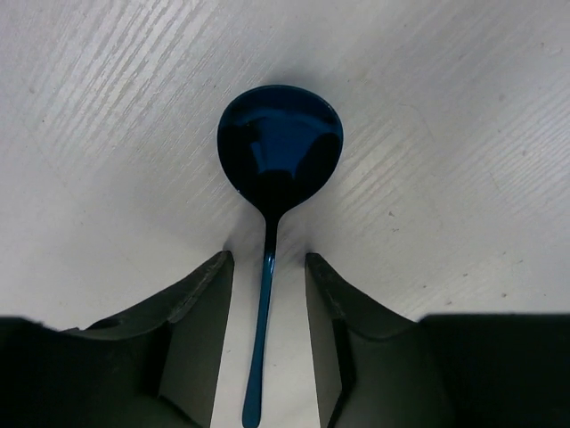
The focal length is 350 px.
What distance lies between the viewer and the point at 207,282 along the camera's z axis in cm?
10.6

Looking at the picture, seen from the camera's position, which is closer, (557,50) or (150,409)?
(150,409)

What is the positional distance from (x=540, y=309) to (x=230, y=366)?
15.7cm

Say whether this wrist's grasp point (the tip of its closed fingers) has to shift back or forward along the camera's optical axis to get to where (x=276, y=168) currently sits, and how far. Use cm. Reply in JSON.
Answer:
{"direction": "back", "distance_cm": 3.5}

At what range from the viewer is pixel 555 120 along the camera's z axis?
0.117m

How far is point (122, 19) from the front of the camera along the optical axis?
0.101 metres

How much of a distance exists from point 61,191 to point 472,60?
0.150 meters

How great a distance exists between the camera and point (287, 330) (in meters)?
0.172

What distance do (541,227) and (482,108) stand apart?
0.202 feet

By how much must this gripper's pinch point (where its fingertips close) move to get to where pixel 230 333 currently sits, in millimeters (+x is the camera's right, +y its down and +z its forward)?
(-20, 39, 23)

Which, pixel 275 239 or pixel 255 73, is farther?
pixel 275 239

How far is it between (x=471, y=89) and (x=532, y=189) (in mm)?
49

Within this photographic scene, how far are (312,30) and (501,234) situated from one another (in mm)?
110

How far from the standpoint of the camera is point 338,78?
110 millimetres

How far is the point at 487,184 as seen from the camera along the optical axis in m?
0.129

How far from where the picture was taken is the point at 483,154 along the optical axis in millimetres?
123

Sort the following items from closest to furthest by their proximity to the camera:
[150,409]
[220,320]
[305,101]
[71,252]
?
[150,409]
[305,101]
[220,320]
[71,252]

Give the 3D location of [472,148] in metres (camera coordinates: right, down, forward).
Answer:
(0.067, -0.025, 0.122)

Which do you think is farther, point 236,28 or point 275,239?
point 275,239

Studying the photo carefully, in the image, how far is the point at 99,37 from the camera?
0.104 m

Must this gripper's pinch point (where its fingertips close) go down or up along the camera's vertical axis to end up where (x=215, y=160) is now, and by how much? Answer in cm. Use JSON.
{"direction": "up", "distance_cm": 3.8}

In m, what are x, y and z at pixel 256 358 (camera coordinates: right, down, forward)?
(-0.013, 0.072, 0.181)

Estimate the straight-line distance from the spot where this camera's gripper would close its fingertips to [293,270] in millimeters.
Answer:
12

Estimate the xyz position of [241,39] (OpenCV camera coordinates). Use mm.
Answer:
(-12, -54, 104)

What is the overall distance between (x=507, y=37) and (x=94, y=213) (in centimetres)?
15.4

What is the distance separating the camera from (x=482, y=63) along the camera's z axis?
108 millimetres

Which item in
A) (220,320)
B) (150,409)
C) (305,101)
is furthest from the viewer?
(220,320)
